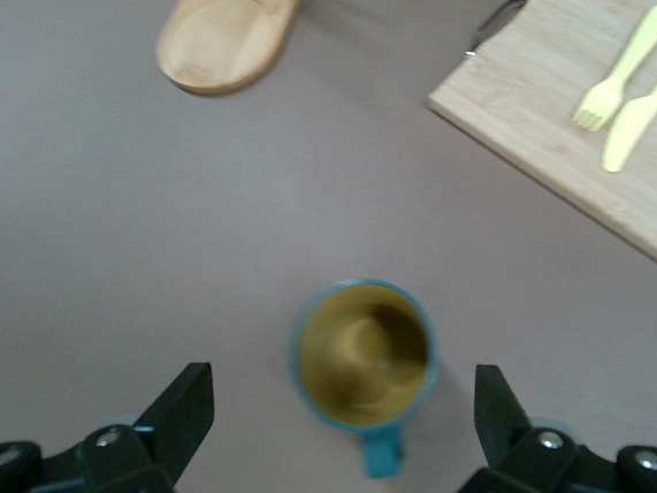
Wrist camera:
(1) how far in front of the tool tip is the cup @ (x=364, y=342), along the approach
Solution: around 172 millimetres
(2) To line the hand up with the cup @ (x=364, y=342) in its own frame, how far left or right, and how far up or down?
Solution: right by 4 millimetres / down by 45 millimetres
